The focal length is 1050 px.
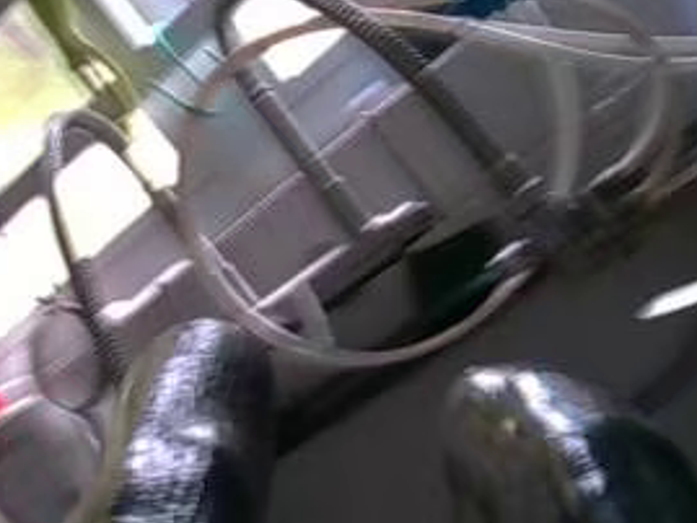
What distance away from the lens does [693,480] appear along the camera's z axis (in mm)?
75

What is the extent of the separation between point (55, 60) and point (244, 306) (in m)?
0.25

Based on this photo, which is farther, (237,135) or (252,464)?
(237,135)

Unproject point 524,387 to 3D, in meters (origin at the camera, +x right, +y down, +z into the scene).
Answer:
(0.015, 0.011, 0.090)

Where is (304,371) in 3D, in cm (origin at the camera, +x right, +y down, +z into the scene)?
(-3.1, 7.7, 71.9)

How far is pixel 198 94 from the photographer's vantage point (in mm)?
685

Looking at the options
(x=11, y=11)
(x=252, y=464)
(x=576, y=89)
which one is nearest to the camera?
(x=252, y=464)

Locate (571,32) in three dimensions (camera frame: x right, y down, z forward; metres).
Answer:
(0.113, -0.115, 0.561)

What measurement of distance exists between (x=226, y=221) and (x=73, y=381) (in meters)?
0.18

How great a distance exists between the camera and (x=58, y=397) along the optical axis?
780mm

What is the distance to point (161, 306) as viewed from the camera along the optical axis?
0.75 meters

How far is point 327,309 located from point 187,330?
584 mm

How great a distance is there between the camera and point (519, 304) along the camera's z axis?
64.4cm

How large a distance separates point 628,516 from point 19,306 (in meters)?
0.82

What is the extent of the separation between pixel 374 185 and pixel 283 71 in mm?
97

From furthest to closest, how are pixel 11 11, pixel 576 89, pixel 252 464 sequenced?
1. pixel 11 11
2. pixel 576 89
3. pixel 252 464

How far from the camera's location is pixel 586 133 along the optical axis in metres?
0.65

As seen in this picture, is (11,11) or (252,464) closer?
(252,464)

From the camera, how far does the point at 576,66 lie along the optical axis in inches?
25.07

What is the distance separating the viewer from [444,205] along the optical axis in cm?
67.4

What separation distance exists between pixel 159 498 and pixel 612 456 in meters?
0.03

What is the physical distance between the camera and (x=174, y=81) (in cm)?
72.1
